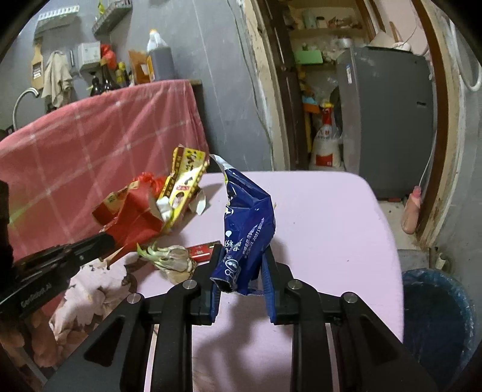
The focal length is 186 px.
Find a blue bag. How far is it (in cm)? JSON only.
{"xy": [247, 223], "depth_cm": 11.2}
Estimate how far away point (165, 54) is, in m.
0.407
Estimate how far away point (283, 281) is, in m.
0.079
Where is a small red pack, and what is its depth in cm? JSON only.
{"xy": [202, 250], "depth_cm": 18.8}
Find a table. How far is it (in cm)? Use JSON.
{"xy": [331, 217], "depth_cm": 19.9}
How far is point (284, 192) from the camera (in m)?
0.273
